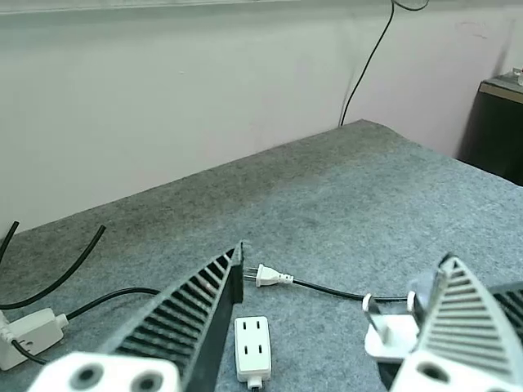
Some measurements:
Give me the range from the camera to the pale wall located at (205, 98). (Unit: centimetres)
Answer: The depth is 58.7cm.
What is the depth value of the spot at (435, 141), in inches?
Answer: 44.1in, roughly.
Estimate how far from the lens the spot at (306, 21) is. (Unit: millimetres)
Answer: 632mm from the camera.
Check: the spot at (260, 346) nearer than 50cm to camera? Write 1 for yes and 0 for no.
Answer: 1
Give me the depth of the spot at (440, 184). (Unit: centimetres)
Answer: It's roughly 62.6cm from the lens.
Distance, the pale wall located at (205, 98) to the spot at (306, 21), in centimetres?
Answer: ~22.2cm
